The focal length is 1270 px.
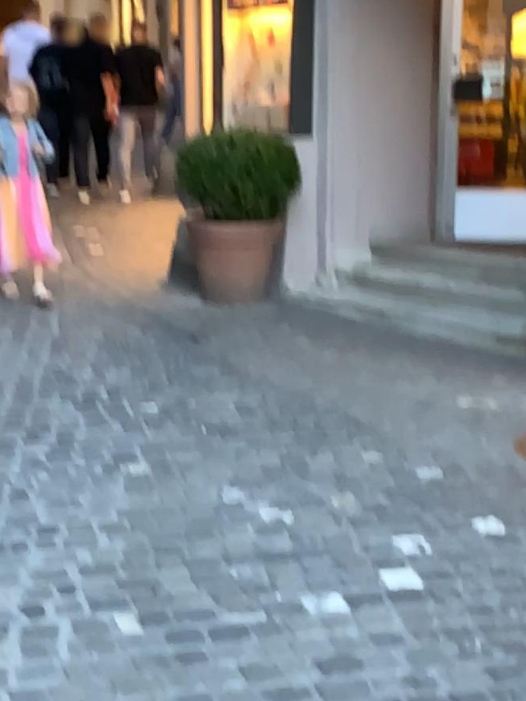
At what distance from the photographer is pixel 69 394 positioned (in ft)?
15.8

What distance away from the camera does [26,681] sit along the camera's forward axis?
2.74 meters

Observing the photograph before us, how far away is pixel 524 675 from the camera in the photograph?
9.34ft

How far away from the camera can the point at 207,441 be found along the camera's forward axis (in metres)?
4.43

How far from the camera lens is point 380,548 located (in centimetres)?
355

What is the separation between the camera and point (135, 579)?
332 cm

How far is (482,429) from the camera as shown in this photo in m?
4.64
